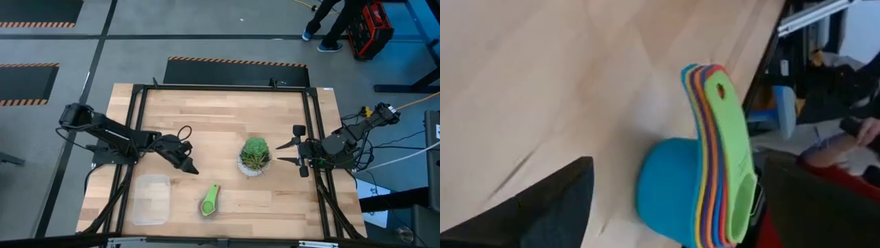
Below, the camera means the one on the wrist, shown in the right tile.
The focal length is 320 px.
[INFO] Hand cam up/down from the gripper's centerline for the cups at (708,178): Down.
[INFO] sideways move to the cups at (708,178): 3.1cm right.
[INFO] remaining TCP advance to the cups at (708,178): 9.1cm.
